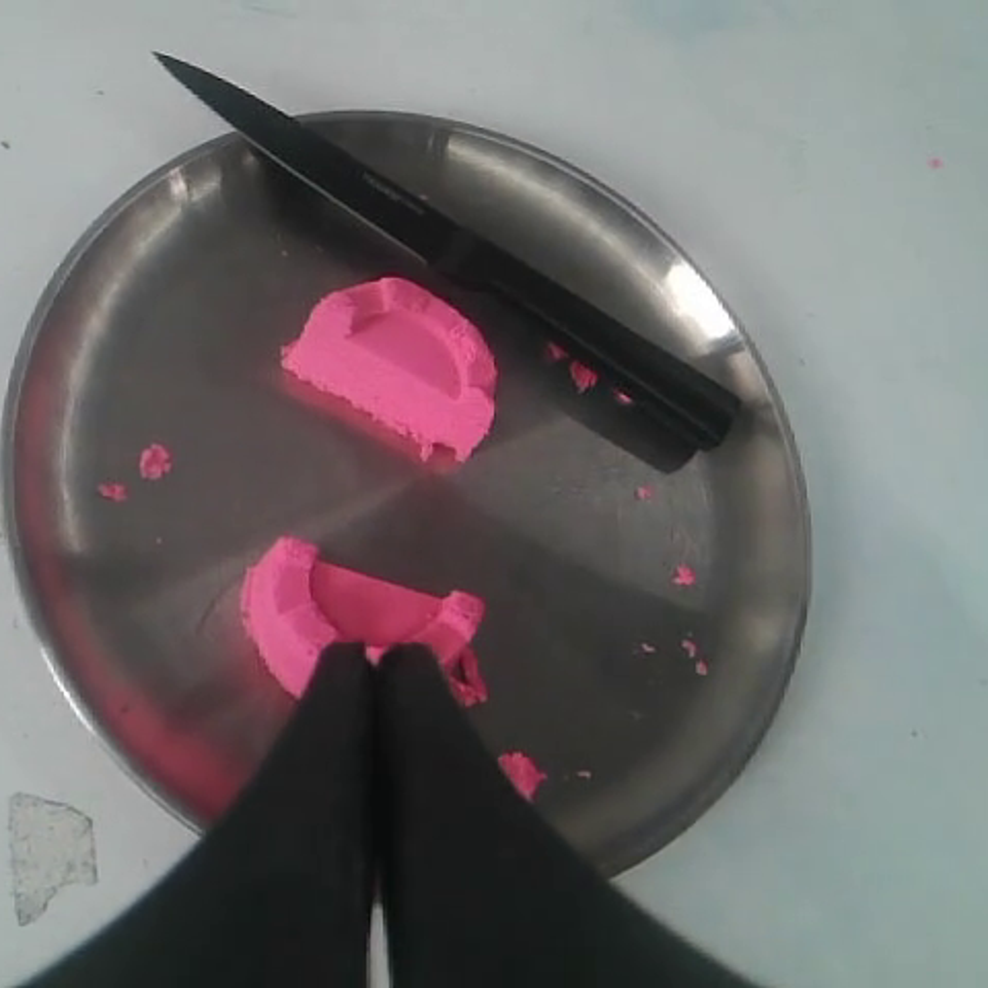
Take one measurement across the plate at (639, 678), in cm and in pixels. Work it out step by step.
True size ≈ 27.1 cm
Edges: (2, 435), (808, 528)
Size in the image = √((808 − 2)² + (528 − 435)²) = 811 px
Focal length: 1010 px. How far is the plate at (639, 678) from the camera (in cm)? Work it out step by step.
Distance = focal length × true size ÷ size in the image = 1010 × 27.1 ÷ 811 = 33.7 cm
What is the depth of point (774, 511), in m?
0.361
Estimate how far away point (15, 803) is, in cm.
27.0
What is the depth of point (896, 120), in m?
0.481
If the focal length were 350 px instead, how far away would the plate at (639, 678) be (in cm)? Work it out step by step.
Distance = focal length × true size ÷ size in the image = 350 × 27.1 ÷ 811 = 11.7 cm
